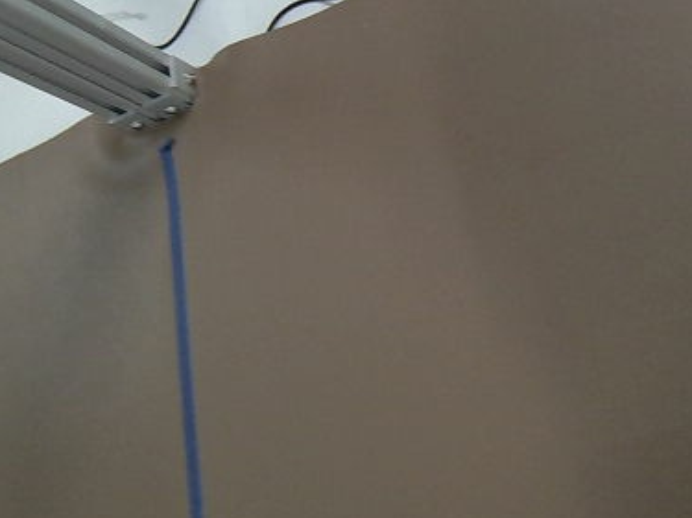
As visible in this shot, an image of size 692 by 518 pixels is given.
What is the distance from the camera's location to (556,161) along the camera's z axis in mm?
476

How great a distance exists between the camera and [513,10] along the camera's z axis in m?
0.51

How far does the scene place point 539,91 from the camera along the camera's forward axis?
48.9cm

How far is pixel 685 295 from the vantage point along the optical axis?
1.391 ft

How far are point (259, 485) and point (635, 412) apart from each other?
239 millimetres

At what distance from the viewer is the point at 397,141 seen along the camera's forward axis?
1.752 feet

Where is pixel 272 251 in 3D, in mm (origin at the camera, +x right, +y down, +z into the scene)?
(-48, -5, 569)

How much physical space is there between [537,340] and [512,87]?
0.15 meters

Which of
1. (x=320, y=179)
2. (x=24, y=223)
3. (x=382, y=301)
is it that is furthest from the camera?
(x=24, y=223)

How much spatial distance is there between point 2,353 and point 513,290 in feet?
1.39

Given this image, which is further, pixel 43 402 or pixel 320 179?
pixel 43 402

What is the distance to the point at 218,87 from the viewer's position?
2.040ft

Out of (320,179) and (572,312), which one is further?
(320,179)

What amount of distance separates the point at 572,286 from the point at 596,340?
32 mm

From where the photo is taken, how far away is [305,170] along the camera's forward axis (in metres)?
0.57

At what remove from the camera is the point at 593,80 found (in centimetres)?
47.3

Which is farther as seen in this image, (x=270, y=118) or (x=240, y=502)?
(x=270, y=118)

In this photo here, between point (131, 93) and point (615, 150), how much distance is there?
0.33 m

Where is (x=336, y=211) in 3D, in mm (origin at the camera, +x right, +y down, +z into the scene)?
(-6, -31, 547)

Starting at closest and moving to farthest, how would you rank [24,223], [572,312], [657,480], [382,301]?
[657,480]
[572,312]
[382,301]
[24,223]

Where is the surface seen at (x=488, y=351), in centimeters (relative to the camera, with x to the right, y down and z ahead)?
(8.0, 5.2, 47.5)

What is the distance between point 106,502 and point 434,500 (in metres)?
0.25

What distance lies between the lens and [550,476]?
0.44 m
